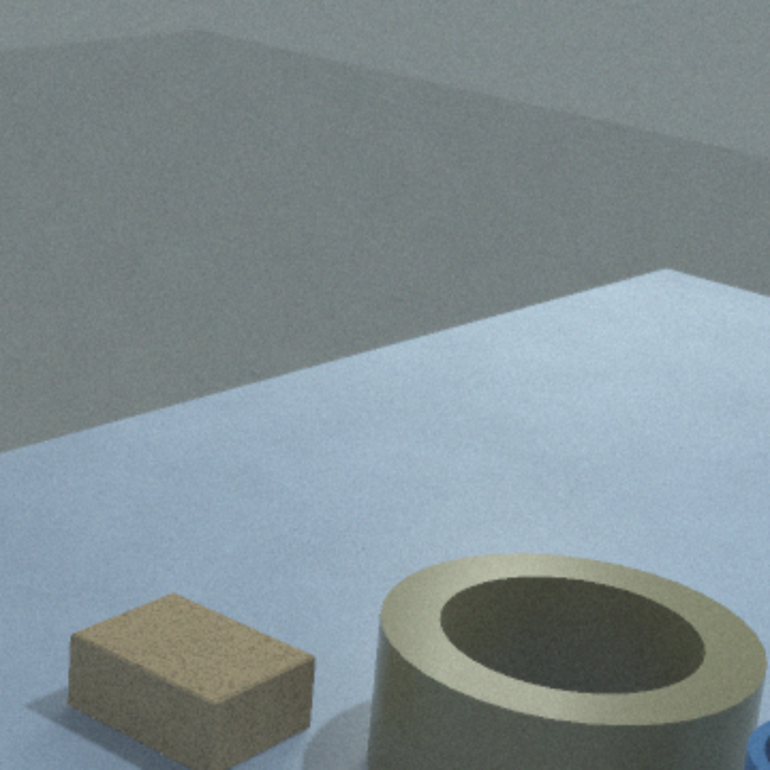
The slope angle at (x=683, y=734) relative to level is 90 deg.
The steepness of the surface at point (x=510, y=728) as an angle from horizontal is 90 deg.
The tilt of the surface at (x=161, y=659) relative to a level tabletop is 0 deg.
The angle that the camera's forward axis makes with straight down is 71 deg.
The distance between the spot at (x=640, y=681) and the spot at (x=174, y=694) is 0.144 metres.
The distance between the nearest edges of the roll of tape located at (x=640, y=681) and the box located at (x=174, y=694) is 0.019 metres.
